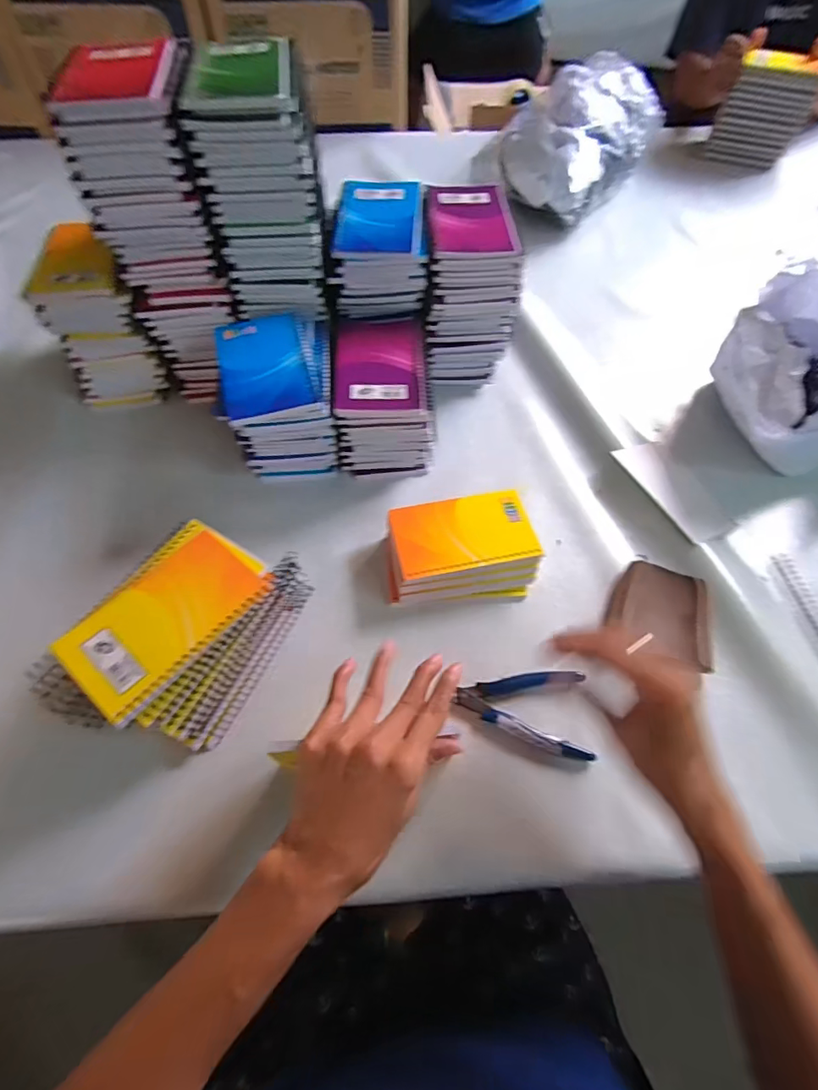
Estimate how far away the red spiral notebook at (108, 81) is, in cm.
41.7
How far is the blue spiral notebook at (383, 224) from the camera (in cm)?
52.1
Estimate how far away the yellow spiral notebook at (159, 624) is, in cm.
36.3
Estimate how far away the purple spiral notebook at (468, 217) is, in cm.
52.4
